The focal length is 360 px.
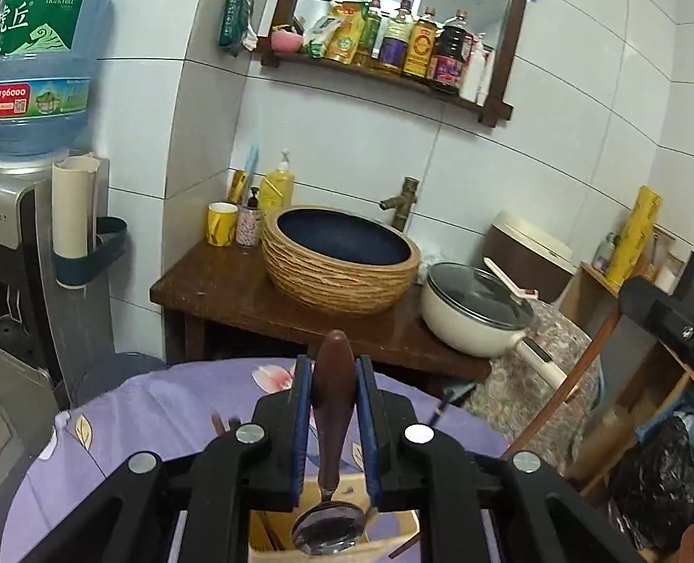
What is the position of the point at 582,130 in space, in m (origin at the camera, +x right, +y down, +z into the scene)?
(0.800, -0.499, 0.918)

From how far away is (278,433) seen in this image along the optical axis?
82 mm

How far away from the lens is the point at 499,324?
27.33 inches

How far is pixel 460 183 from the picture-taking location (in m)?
1.031

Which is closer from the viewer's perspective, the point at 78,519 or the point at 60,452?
the point at 78,519

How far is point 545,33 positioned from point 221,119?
3.390 feet

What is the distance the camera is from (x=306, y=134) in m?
0.979

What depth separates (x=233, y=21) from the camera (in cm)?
58.7

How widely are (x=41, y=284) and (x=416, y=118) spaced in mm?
1033

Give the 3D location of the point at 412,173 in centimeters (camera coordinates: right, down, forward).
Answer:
(19.9, -32.4, 102.5)

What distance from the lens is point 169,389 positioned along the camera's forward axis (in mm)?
458

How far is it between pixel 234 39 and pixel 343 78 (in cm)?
37.6

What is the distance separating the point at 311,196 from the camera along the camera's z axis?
3.491ft

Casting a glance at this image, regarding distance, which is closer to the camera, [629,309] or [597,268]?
[629,309]

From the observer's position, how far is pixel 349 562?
24.9 cm

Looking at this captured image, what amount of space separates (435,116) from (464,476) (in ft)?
3.447

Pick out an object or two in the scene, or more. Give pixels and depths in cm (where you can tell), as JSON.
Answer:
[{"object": "water dispenser", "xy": [20, 225]}, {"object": "metal spoon", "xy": [332, 527]}, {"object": "purple flowered tablecloth", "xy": [130, 420], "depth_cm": 38.9}, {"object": "wooden counter", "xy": [228, 299], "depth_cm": 73.5}, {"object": "white lidded pot", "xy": [476, 308], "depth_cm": 71.0}, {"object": "woven-look basin", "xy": [340, 262], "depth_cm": 69.2}]

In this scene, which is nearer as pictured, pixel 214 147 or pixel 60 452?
pixel 60 452
